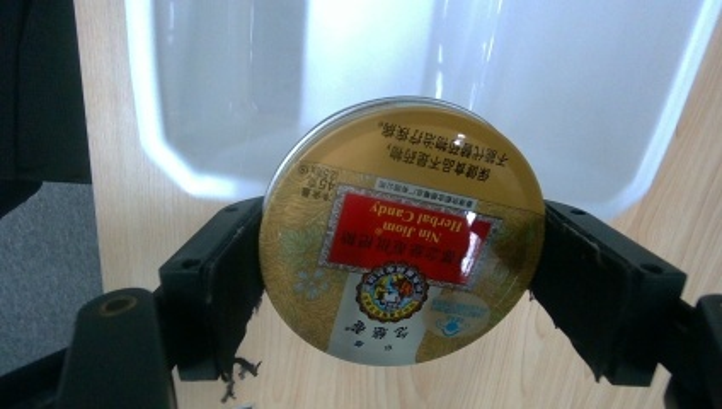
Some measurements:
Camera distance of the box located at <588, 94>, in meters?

0.261 m

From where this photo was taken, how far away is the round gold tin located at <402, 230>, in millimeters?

81 mm

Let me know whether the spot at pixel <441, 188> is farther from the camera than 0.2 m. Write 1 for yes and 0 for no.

0

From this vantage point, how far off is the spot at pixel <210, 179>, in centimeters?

24.3 cm

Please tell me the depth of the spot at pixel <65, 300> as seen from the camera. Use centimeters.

92.7 cm

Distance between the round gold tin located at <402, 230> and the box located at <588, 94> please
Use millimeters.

250 mm

